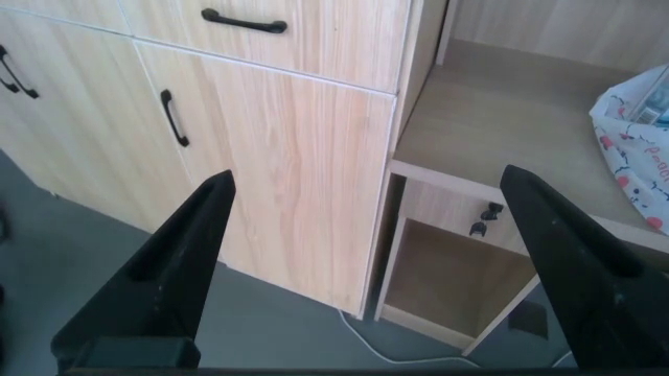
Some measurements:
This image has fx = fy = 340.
- the surface at x=412, y=131 camera distance: 565 millimeters.
- the surface at x=374, y=275 range from camera: 865 millimeters.
- depth gap the surface at x=63, y=274 vs the surface at x=609, y=329: 1071 millimeters.
- z offset the surface at x=255, y=213 from the surface at x=484, y=210: 257 millimeters.
- the surface at x=52, y=324 depth estimate: 1054 millimeters.
- Euclidean distance the surface at x=52, y=324 to the surface at x=63, y=274: 167 millimeters.
